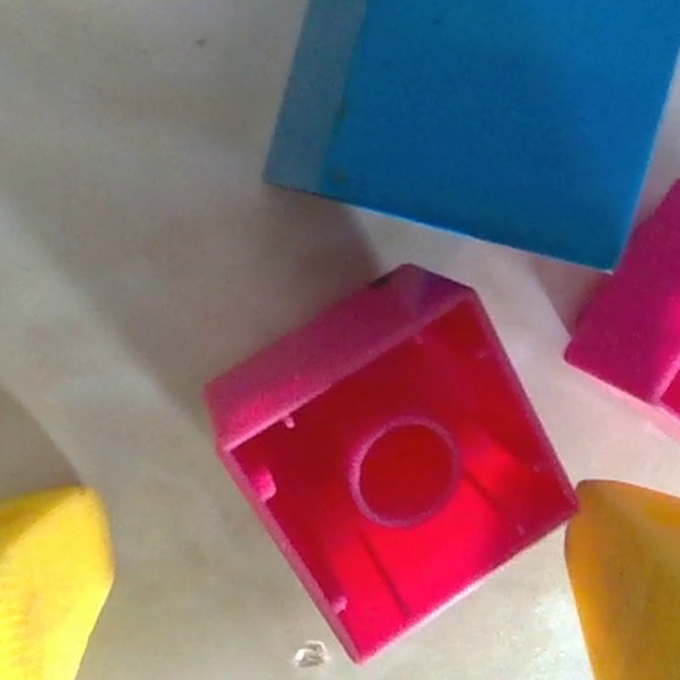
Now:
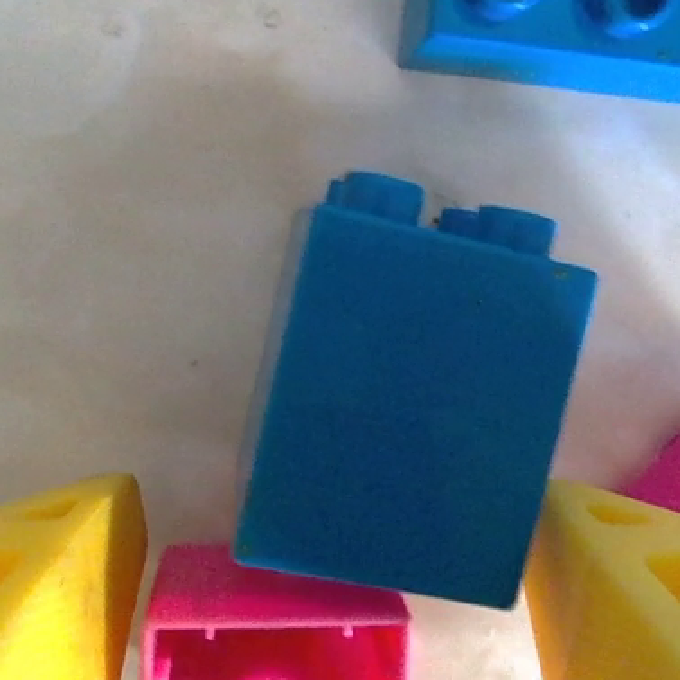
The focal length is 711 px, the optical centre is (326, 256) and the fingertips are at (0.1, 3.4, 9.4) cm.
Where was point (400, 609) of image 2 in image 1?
[465, 288]
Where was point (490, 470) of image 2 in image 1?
[597, 106]
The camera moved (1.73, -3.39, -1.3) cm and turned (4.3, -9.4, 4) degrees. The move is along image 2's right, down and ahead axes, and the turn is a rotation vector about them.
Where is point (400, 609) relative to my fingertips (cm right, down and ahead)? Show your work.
In image 1: (465, 288)
Lens distortion: small
Corrected for the turn = (465, 288) rotated by (-4.3, 9.4, -4) degrees = (596, 330)
Parallax in y = 330 - 609 = -279 px
Pixels from centre = 330 - 256 = 74 px
Depth = (focal length * move down - pixels from centre * move ahead) / parallax = (711 * (-3.39) - 74 * (-1.3)) / (-279) = (-2410.29 - (-96.2)) / (-279) = -2314.09 / (-279) = 8.3 cm
Right of the camera = (x - centre x) * depth / focal length = (400 - 326) * 8.3 / 711 = 0.9 cm
Down from the camera = (y - centre y) * depth / focal length = (609 - 256) * 8.3 / 711 = 4.1 cm
From the fingertips = (right, down, depth) - fingertips = (0.9, 4.1, 8.3) - (0.1, 3.4, 9.4) = (0.8, 0.7, -1.1) cm
If I closed now, would that point be between the fingertips? yes
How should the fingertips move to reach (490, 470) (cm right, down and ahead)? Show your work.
In image 1: (597, 106)
Lens distortion: small
Corrected for the turn = (597, 106) rotated by (-4.3, 9.4, -4) degrees = (725, 128)
Parallax in y = 128 - 470 = -342 px
Pixels from centre = 128 - 256 = -128 px
Depth = (focal length * move down - pixels from centre * move ahead) / parallax = (711 * (-3.39) - (-128) * (-1.3)) / (-342) = (-2410.29 - 166.4) / (-342) = -2576.69 / (-342) = 7.5 cm
Right of the camera = (x - centre x) * depth / focal length = (490 - 326) * 7.5 / 711 = 1.7 cm
Down from the camera = (y - centre y) * depth / focal length = (470 - 256) * 7.5 / 711 = 2.3 cm
From the fingertips = (right, down, depth) - fingertips = (1.7, 2.3, 7.5) - (0.1, 3.4, 9.4) = (1.6, -1.1, -1.9) cm
If I closed now, would that point be between the fingertips? no
